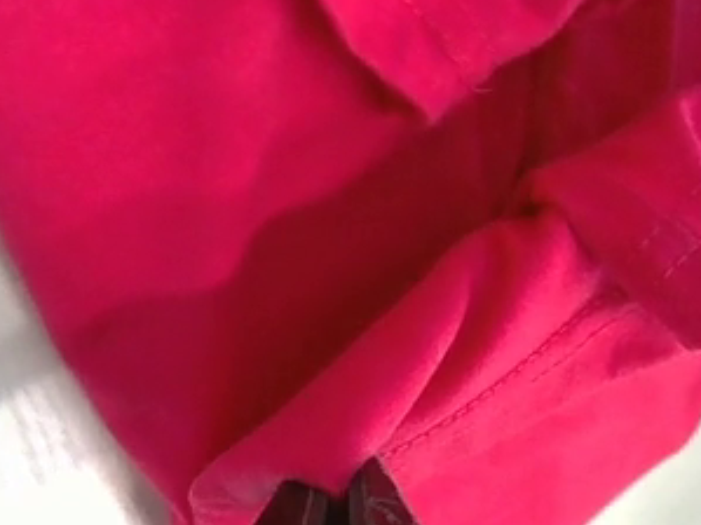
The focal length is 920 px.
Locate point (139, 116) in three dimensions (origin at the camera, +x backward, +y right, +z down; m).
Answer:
(-0.140, -0.031, -0.021)

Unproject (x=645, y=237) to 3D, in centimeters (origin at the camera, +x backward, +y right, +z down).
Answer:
(-17.6, 5.6, -0.4)

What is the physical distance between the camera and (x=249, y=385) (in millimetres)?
165

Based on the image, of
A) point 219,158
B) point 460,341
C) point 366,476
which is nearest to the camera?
point 366,476

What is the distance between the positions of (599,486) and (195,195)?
0.178 m

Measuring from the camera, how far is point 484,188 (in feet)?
0.639

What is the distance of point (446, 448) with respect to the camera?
19.4 cm

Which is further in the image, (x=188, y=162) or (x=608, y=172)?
(x=608, y=172)

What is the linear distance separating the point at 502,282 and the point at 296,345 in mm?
42

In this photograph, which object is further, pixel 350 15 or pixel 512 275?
pixel 512 275

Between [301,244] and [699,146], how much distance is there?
0.251 feet

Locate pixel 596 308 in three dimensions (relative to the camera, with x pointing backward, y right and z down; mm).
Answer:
(-194, 52, 10)

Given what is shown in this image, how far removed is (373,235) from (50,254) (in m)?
0.063

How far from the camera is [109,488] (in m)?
0.163

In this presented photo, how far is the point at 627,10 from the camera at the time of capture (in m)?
0.209

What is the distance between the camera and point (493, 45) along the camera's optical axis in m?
0.180

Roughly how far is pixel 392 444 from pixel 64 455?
59 mm

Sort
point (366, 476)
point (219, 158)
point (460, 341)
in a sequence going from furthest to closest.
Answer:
point (460, 341) > point (219, 158) > point (366, 476)

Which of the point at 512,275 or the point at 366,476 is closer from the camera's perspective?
the point at 366,476

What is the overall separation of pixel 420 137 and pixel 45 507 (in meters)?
0.096

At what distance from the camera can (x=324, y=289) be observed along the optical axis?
0.172m

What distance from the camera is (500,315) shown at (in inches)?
6.91

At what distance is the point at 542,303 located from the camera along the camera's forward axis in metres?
0.181
